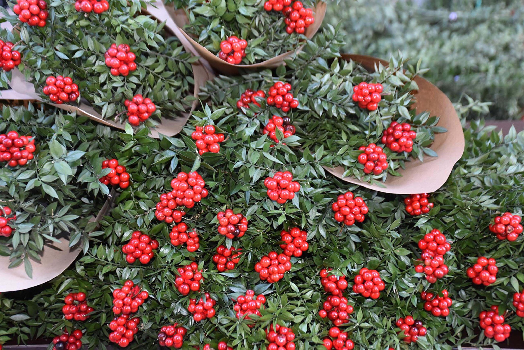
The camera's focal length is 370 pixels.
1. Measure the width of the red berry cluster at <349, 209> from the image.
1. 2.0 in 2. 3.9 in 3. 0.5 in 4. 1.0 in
1.
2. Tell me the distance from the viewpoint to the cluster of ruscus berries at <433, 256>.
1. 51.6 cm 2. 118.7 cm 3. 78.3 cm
1.
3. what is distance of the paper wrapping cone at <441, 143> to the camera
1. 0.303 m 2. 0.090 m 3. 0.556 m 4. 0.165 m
3.
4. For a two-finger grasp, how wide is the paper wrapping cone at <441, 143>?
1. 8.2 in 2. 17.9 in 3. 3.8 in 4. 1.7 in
1.
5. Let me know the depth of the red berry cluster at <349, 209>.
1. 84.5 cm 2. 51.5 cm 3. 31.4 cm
2.
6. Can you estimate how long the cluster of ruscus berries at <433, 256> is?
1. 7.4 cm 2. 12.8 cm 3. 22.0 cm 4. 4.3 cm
1.
